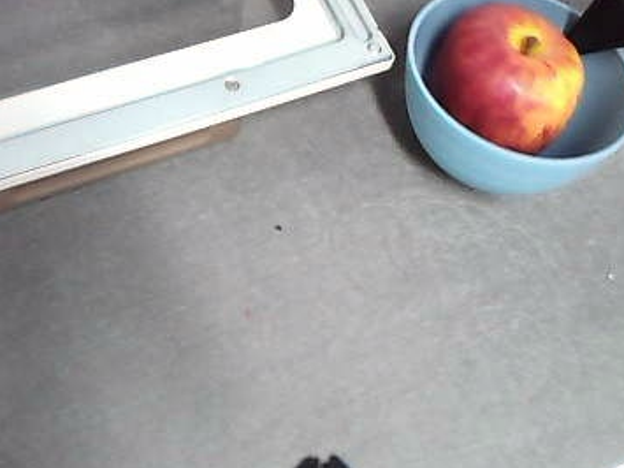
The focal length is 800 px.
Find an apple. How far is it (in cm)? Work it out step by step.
Position in the image: (505, 55)
Edge pixels: (443, 35), (572, 112)
Size in pixels = √((572 - 443)² + (112 - 35)²) = 150 px
True size ≈ 7.6 cm
Depth = focal length · true size / size in pixels = 800 · 7.6 / 150 = 40.5 cm
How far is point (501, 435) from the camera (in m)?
0.400
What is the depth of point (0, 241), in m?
0.379
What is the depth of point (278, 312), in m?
0.396
